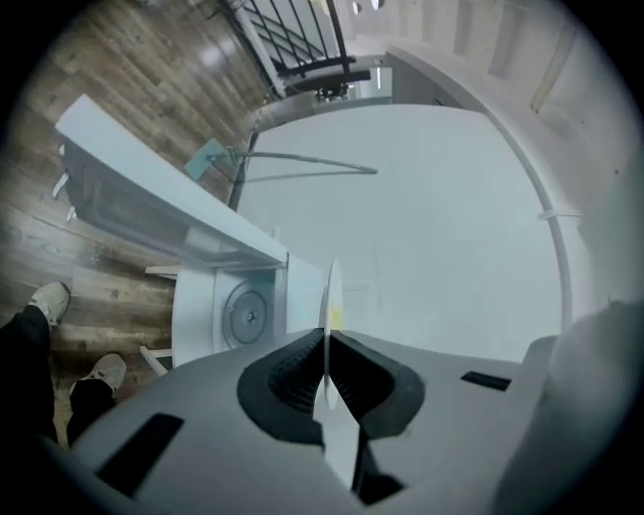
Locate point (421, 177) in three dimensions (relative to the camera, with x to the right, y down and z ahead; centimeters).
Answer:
(49.0, -39.9, 63.7)

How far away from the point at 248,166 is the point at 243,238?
110.9 cm

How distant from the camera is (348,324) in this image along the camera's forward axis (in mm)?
549

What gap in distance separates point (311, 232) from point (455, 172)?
83.5 cm

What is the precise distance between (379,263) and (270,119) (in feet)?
5.902

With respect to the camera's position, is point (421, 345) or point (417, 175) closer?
point (421, 345)

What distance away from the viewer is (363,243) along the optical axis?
634 mm

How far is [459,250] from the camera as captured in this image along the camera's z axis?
20.68 inches

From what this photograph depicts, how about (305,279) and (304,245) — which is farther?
(304,245)

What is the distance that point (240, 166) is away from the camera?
3.184 ft

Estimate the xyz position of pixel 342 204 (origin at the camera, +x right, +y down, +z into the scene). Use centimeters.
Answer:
(9.1, -25.0, 70.2)

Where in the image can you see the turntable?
(248, 314)

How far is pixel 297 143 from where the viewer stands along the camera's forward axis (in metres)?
0.895

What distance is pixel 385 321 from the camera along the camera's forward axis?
1.779ft

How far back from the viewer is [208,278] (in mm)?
370

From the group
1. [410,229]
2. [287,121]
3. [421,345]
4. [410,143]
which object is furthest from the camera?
[287,121]

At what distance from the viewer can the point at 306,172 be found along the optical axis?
2.643 ft

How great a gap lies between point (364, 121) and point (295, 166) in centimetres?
58.7
